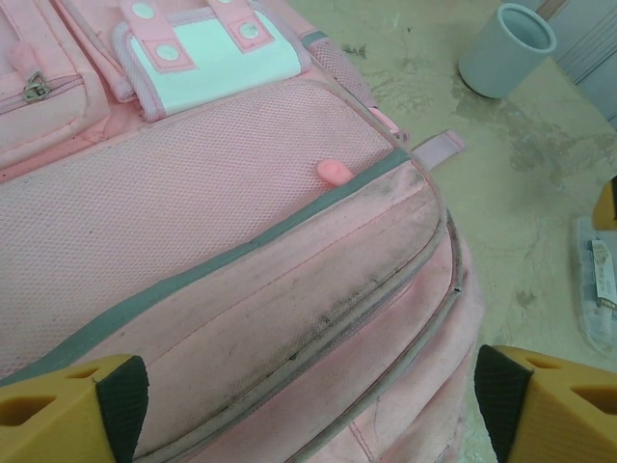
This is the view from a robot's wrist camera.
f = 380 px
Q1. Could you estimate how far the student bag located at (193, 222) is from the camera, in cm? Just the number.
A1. 18.3

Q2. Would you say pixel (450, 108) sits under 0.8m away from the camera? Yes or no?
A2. Yes

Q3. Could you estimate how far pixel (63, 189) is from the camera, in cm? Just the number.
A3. 17.8

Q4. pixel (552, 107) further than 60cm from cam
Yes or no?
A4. No

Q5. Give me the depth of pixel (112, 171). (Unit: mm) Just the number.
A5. 187

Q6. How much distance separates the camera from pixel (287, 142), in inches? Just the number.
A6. 8.6

